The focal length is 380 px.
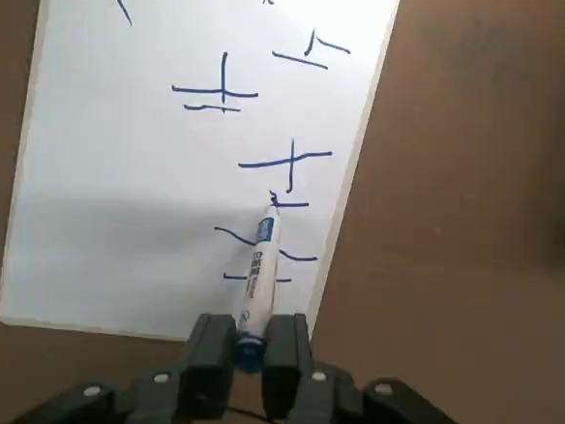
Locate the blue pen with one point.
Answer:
(260,266)

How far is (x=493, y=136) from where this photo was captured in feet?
1.025

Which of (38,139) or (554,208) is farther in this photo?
(554,208)

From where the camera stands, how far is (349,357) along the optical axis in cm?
31.5

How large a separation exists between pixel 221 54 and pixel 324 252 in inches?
6.27

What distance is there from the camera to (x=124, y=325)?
0.260 m

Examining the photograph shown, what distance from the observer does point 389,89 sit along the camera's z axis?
282 mm

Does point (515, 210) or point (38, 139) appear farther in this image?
point (515, 210)

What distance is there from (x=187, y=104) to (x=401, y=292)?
226mm

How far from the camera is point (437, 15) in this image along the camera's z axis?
281mm

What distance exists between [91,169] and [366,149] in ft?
0.633

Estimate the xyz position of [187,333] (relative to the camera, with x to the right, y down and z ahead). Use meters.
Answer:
(-0.070, 0.090, 0.273)

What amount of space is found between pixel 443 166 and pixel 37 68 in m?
0.294

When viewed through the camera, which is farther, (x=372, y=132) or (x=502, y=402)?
(x=502, y=402)

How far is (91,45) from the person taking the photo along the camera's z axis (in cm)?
22.6

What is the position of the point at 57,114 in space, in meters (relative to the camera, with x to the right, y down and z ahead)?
(-0.139, -0.060, 0.228)

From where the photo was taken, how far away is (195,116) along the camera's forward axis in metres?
0.248

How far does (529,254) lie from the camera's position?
34.5 cm
